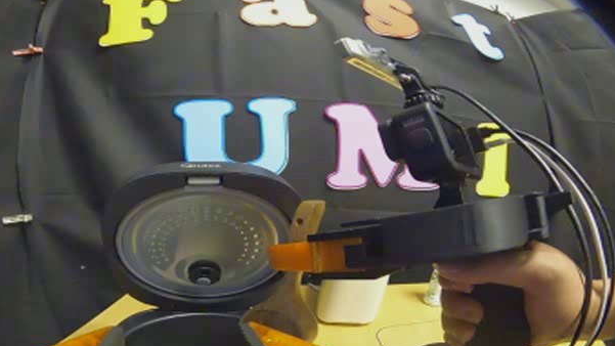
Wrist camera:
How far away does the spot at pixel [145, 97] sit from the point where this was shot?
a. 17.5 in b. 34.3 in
b.

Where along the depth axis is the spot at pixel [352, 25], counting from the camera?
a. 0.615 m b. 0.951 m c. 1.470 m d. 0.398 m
b.

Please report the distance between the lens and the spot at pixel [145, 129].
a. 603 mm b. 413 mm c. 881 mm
c.

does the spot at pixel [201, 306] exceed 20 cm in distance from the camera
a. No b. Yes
b.

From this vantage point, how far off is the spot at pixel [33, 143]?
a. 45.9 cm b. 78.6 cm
b.

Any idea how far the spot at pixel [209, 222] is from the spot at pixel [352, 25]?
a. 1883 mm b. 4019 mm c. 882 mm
c.

